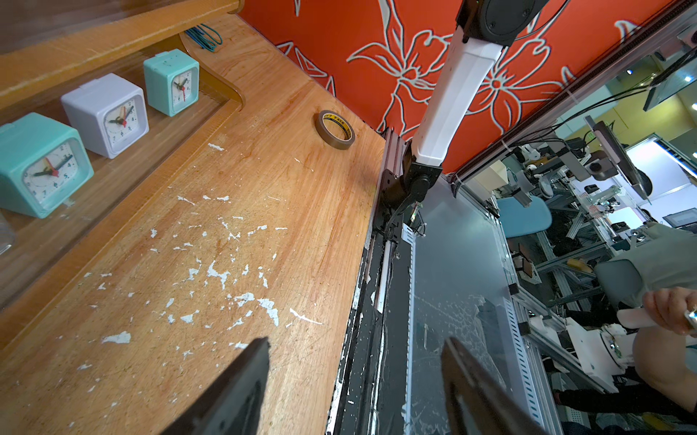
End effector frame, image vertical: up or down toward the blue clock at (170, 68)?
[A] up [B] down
A
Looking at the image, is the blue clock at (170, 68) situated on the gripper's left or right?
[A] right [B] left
B
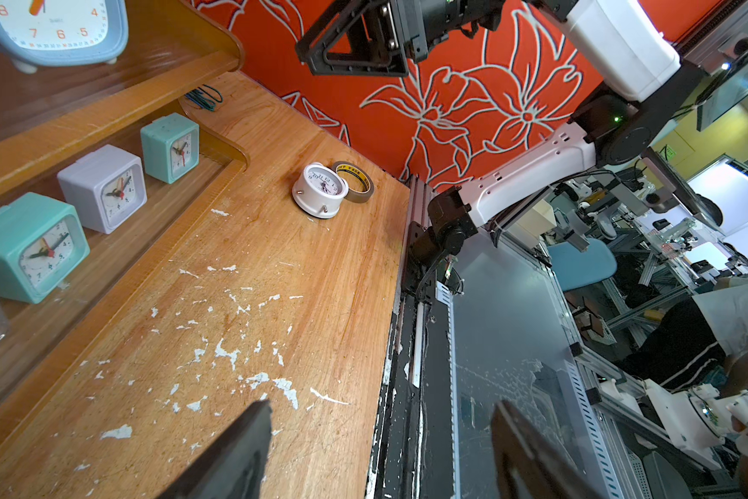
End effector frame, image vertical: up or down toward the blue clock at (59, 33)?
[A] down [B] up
B
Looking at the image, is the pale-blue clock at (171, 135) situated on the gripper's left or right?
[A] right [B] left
B
